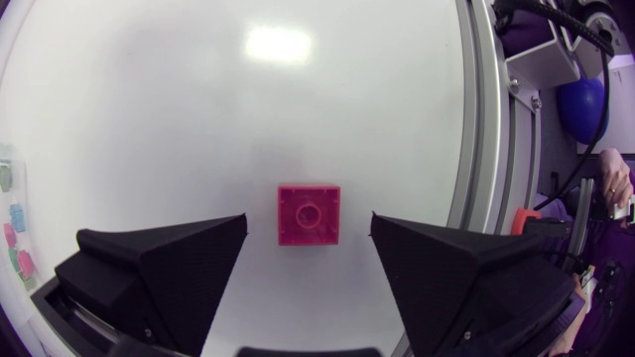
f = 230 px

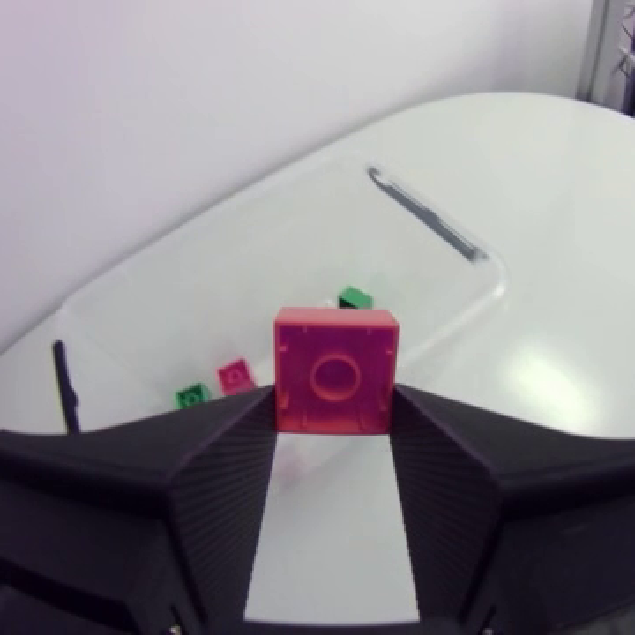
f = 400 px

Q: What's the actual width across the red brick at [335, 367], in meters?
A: 0.030 m
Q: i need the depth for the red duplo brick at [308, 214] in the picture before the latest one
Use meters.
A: 0.116 m
